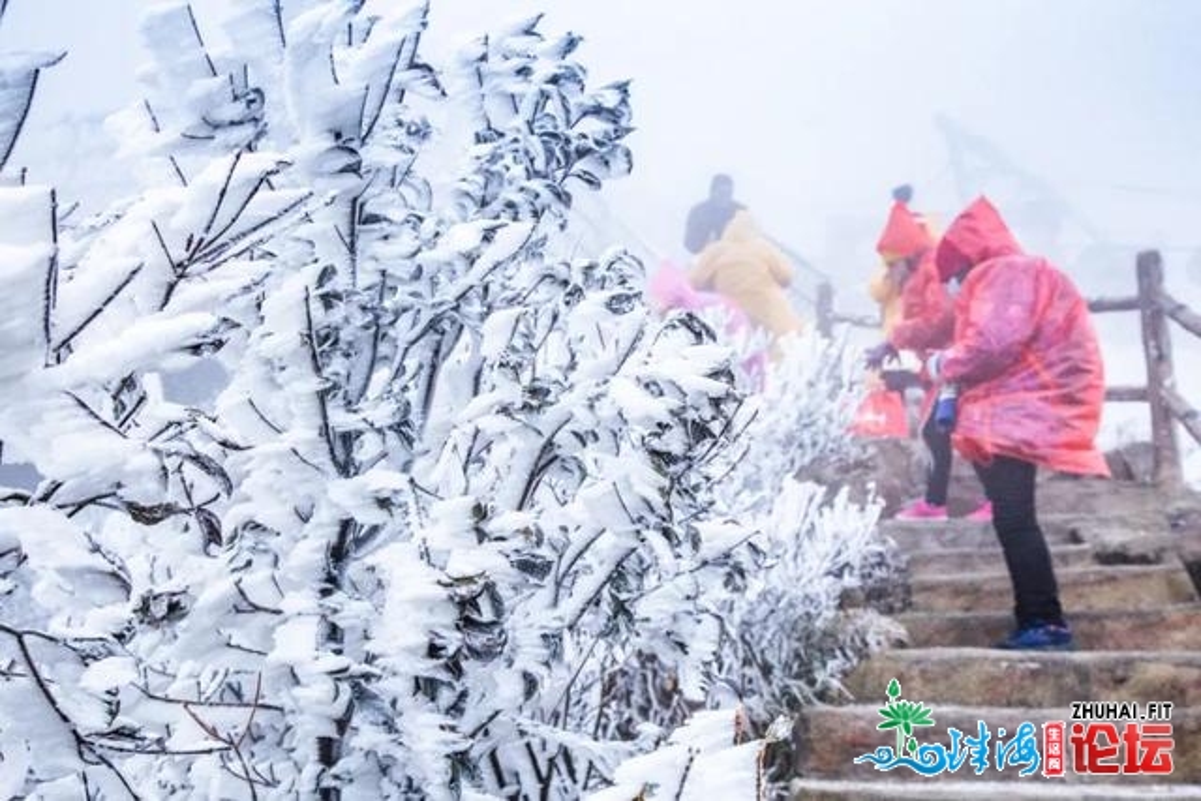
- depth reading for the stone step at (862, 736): 4.65 m
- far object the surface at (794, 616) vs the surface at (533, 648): the surface at (794, 616)
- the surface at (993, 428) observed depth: 5.24 m
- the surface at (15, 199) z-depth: 2.48 m
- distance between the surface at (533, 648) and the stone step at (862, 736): 2.03 m
